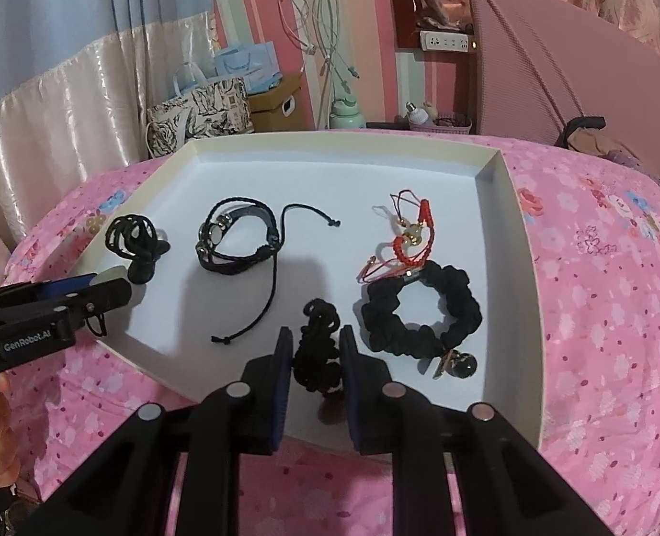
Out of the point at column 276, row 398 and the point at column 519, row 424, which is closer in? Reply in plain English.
The point at column 276, row 398 is in front.
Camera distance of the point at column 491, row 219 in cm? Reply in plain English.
It's roughly 20.0 cm from the lens.
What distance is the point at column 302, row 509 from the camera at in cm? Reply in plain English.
Somewhere near 10.3 cm.
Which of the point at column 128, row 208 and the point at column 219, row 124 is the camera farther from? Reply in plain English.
Probably the point at column 219, row 124.
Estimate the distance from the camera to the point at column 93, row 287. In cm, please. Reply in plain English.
Roughly 13.6 cm from the viewpoint.
